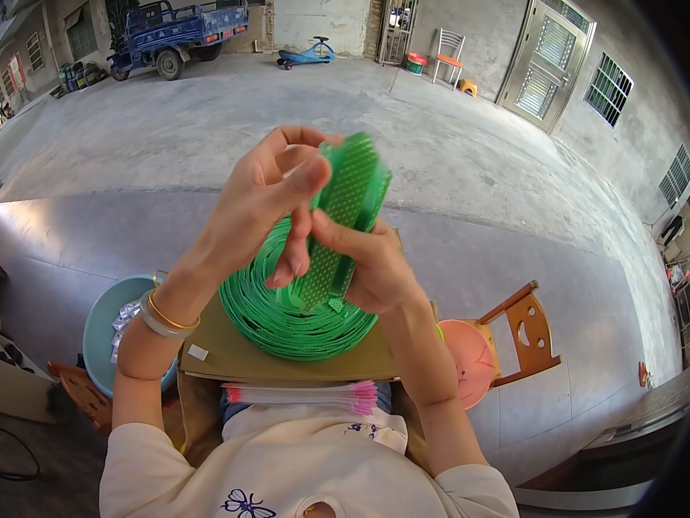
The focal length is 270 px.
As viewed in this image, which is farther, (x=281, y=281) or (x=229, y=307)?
(x=229, y=307)

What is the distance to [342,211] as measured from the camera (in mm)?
185

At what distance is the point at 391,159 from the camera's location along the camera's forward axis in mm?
1658

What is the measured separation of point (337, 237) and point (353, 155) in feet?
0.183

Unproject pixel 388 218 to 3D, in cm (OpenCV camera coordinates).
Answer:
(22.5, -20.6, 133.0)

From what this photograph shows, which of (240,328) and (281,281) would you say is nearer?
(281,281)

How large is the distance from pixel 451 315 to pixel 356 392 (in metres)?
0.800

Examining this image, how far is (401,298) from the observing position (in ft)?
0.668

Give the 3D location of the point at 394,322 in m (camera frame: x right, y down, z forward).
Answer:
(0.045, 0.057, 0.231)

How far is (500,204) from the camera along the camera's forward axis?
160.7 centimetres

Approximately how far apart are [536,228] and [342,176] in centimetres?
194.5

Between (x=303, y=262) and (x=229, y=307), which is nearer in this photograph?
(x=303, y=262)

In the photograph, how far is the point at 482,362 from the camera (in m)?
0.653

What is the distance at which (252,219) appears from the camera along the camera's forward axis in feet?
0.500

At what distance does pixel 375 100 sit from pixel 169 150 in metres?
1.880

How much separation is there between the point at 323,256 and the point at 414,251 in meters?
1.117

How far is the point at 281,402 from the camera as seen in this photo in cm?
37.3

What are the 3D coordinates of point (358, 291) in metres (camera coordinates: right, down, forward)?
(0.011, 0.026, 0.210)

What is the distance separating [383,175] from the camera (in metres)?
0.175

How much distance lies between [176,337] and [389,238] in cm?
20.4

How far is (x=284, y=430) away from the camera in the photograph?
289mm
